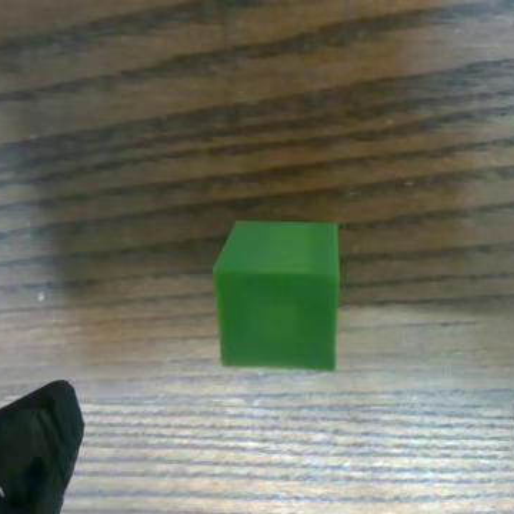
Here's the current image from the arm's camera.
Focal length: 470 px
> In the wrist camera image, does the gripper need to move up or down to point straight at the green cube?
Up
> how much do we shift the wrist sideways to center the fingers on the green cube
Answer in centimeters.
Left 0.6 centimeters
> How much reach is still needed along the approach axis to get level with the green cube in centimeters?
0.9 centimeters
